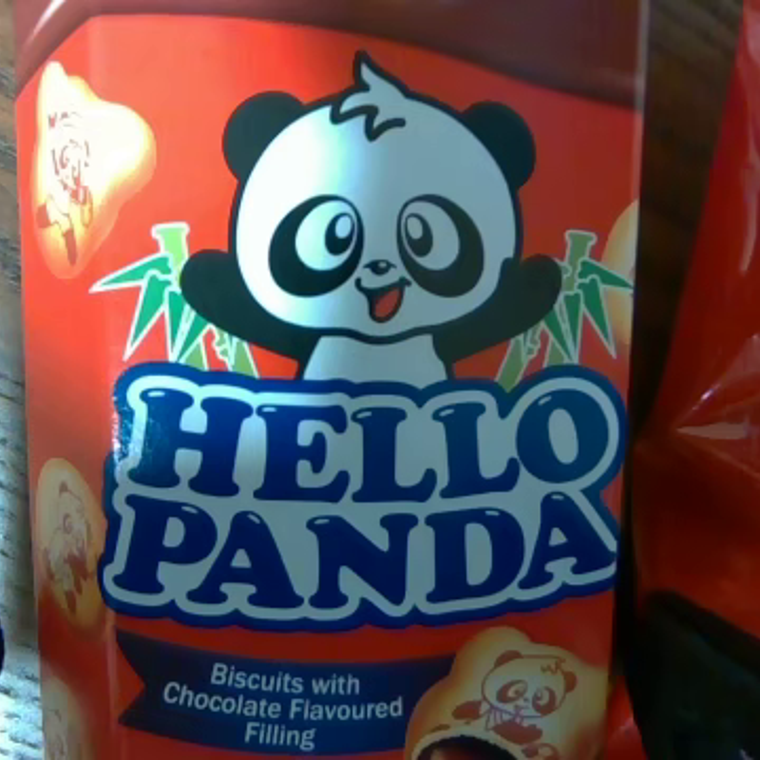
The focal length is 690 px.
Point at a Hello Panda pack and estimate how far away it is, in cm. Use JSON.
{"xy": [330, 172], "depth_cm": 7.0}
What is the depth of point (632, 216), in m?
0.075
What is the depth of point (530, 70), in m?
0.071
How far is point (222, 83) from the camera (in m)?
0.068
